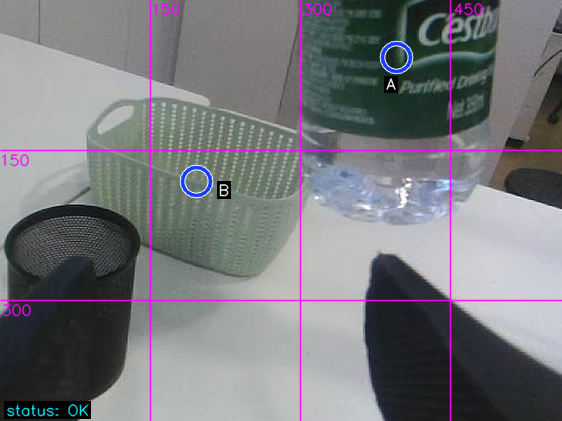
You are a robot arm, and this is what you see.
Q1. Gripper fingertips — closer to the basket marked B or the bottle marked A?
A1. the bottle

